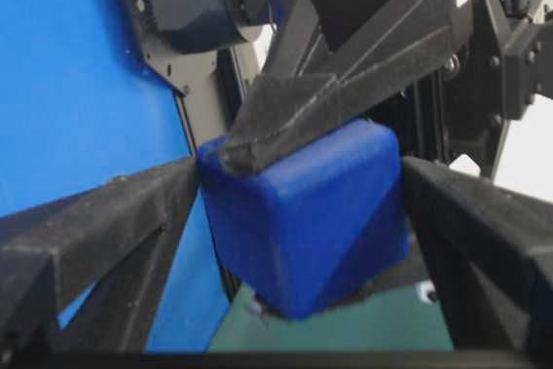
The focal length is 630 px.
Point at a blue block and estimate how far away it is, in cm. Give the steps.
Pixel: (308, 228)
Endpoints: (298, 152), (319, 309)
Size in pixels = √((319 − 298)² + (309 − 152)²) = 158 px
Real size ≈ 3.9 cm
Depth = focal length × real size / size in pixels = 630 × 3.9 / 158 = 15.6 cm
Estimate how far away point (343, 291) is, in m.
0.159
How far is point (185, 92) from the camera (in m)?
0.615
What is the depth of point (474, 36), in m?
0.227
